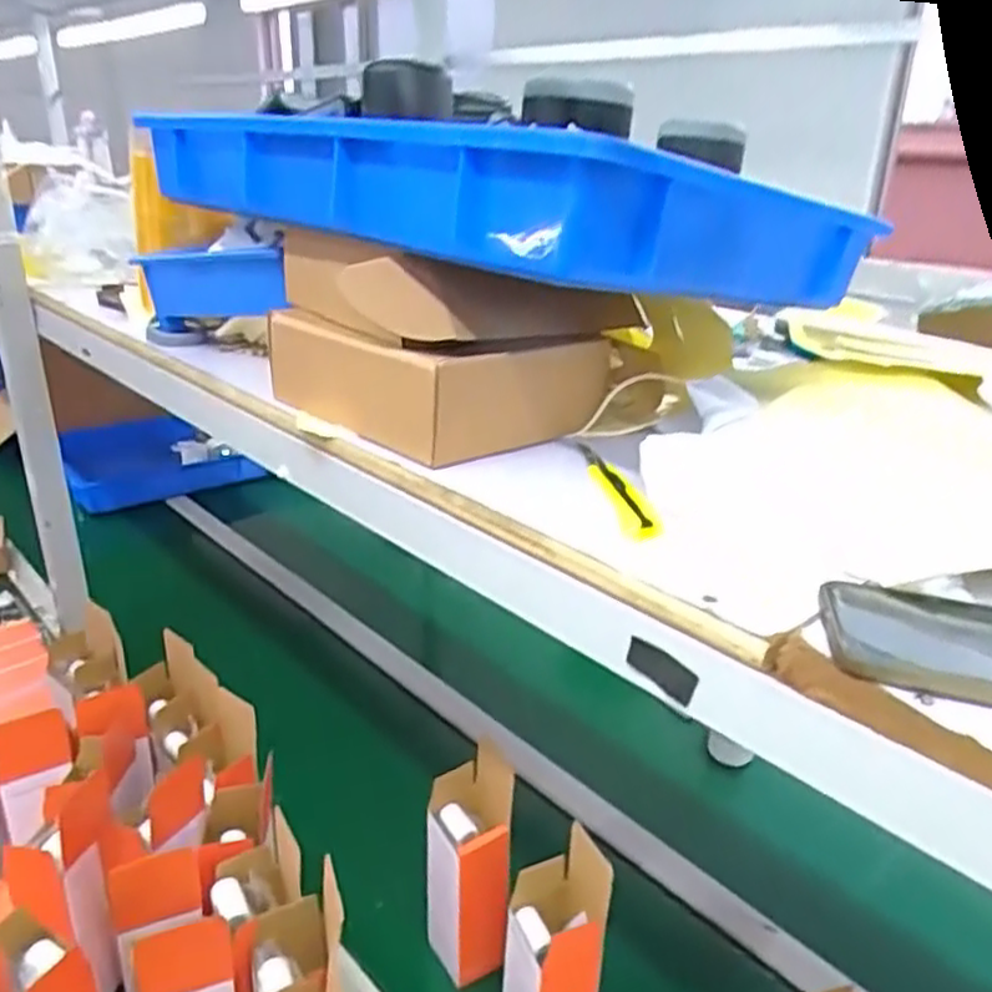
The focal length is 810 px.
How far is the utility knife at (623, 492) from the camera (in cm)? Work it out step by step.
Edges: (586, 446), (643, 541)
Real size parallel to the image plane: about 6.8 cm
Apparent size = sqrt((643 - 586)^2 + (541 - 446)^2) = 111 px
Depth = focal length * real size / apparent size = 810 * 6.8 / 111 = 49.6 cm
